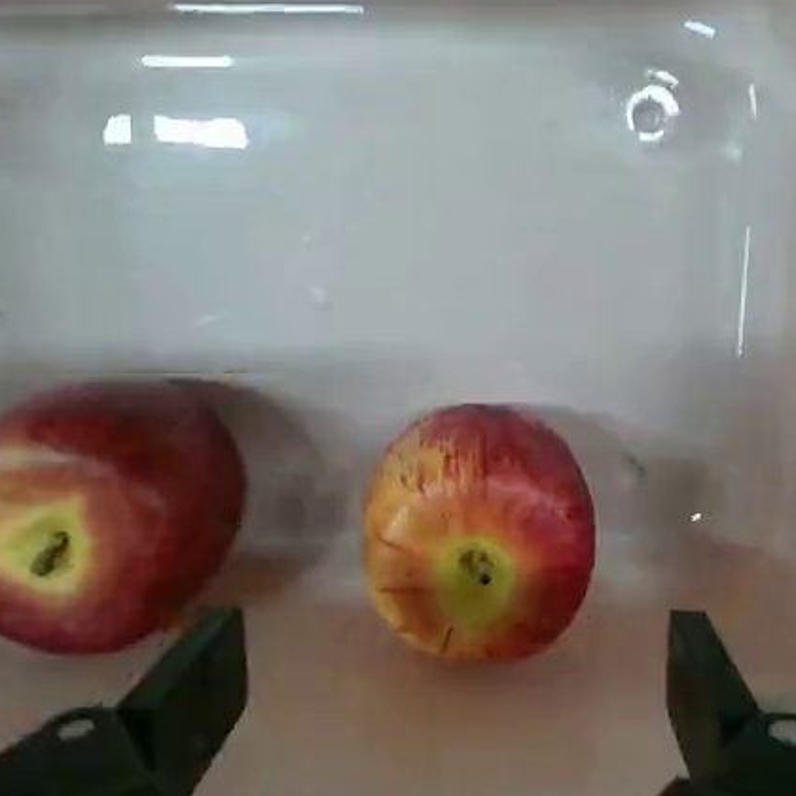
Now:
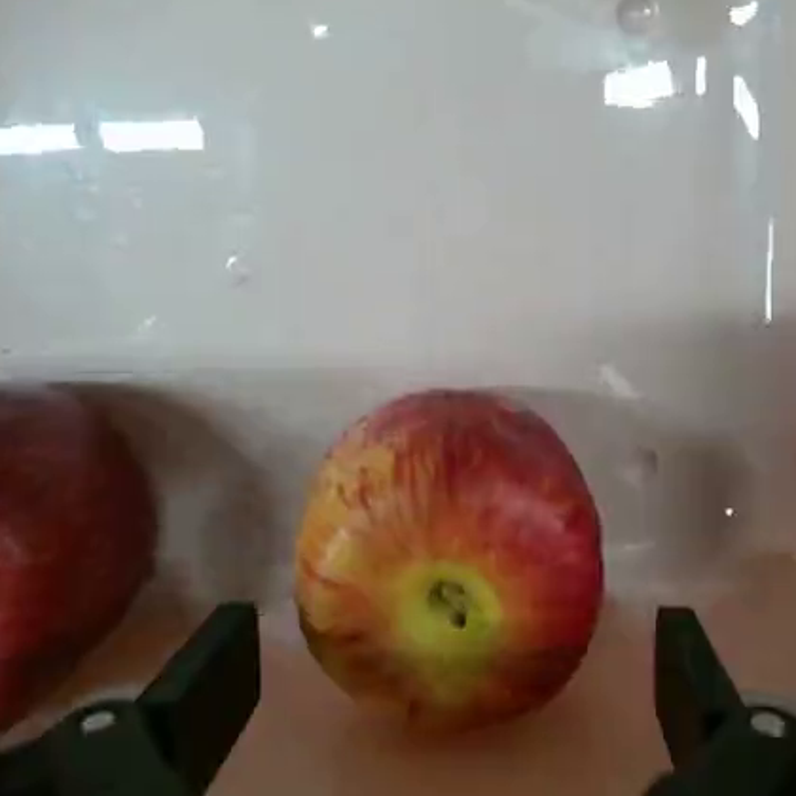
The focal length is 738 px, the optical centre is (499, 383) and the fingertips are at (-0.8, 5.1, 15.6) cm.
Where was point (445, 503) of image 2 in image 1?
[480, 493]
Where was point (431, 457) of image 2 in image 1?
[471, 458]
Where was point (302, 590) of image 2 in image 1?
[370, 550]
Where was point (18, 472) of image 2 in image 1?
[163, 449]
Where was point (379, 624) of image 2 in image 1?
[426, 580]
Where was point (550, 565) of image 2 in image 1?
[555, 544]
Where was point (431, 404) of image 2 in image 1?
[471, 417]
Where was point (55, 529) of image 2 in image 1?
[189, 494]
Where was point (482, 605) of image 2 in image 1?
[502, 570]
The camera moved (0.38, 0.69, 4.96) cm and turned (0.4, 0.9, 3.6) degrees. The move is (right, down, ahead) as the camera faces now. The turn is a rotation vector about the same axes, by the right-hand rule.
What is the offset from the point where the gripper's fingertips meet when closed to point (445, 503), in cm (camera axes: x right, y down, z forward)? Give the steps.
In image 1: (480, 493)
Lens distortion: small
Corrected for the turn = (480, 493) rotated by (-0.4, -0.9, -3.6) degrees = (475, 500)
Shift in x = 475 - 445 = 30 px
Pixels from centre = 475 - 499 = -24 px
Depth = (focal length · move right - pixels from centre · move ahead) / shift = (738 · 0.38 - (-24) · 4.96) / 30 = (280.44 - (-119.04)) / 30 = 399.48 / 30 = 13.3 cm
Right of the camera = (x - centre x) · depth / focal length = (445 - 499) · 13.3 / 738 = -1.0 cm
Down from the camera = (y - centre y) · depth / focal length = (503 - 383) · 13.3 / 738 = 2.2 cm
Offset = (right, down, depth) - fingertips = (-1.0, 2.2, 13.3) - (-0.8, 5.1, 15.6) = (-0.2, -2.9, -2.3) cm
Between the fingers? no
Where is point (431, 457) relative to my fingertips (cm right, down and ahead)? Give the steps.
In image 1: (471, 458)
Lens distortion: small
Corrected for the turn = (471, 458) rotated by (-0.4, -0.9, -3.6) degrees = (464, 465)
Shift in x = 464 - 431 = 33 px
Pixels from centre = 464 - 499 = -35 px
Depth = (focal length · move right - pixels from centre · move ahead) / shift = (738 · 0.38 - (-35) · 4.96) / 33 = (280.44 - (-173.6)) / 33 = 454.04 / 33 = 13.8 cm
Right of the camera = (x - centre x) · depth / focal length = (431 - 499) · 13.8 / 738 = -1.3 cm
Down from the camera = (y - centre y) · depth / focal length = (457 - 383) · 13.8 / 738 = 1.4 cm
Offset = (right, down, depth) - fingertips = (-1.3, 1.4, 13.8) - (-0.8, 5.1, 15.6) = (-0.5, -3.7, -1.8) cm
Between the fingers? no
